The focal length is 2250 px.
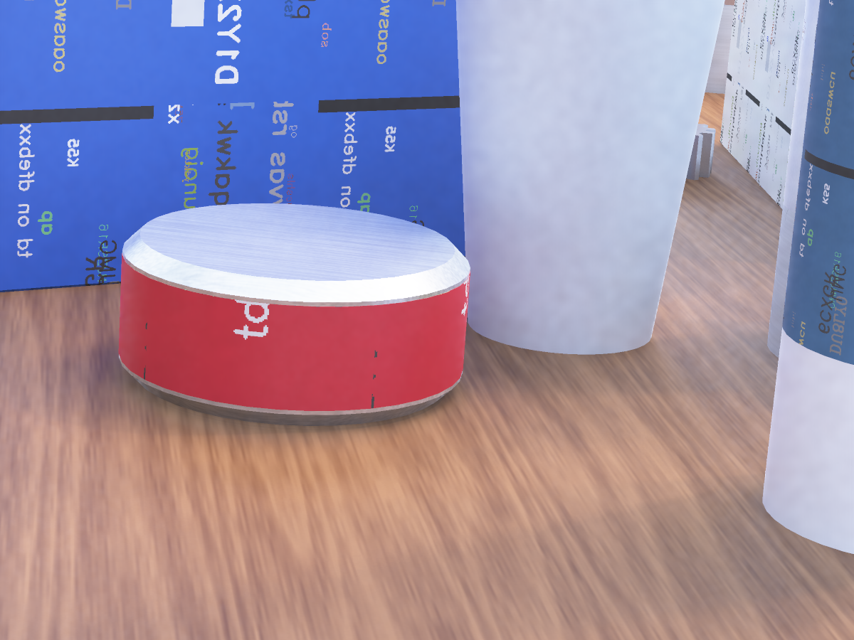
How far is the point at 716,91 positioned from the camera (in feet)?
3.332

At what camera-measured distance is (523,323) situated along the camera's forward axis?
0.596 metres

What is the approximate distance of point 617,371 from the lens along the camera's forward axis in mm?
584

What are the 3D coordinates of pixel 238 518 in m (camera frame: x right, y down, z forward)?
(-0.039, 0.041, 0.463)

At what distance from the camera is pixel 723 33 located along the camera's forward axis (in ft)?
3.309

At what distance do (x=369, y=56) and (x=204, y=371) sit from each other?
0.536 ft

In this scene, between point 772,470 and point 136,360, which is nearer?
point 772,470

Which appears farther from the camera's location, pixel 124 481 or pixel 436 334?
pixel 436 334

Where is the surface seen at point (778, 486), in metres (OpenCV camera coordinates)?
(0.075, 0.036, 0.483)

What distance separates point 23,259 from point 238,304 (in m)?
0.124

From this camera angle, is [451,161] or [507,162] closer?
[507,162]

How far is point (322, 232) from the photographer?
56.0 centimetres

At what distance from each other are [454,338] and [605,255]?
0.065 metres

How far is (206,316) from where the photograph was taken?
1.694ft

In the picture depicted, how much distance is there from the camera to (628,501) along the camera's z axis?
1.606 feet

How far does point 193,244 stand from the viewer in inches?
21.22

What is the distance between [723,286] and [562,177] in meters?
0.116
